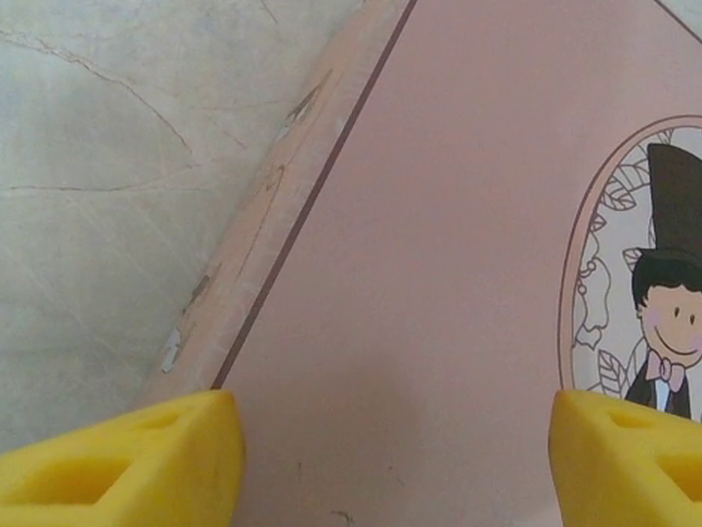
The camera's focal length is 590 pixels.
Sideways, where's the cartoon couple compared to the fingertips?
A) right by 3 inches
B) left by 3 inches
A) right by 3 inches

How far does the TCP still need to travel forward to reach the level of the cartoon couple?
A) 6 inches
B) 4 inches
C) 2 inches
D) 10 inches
C) 2 inches

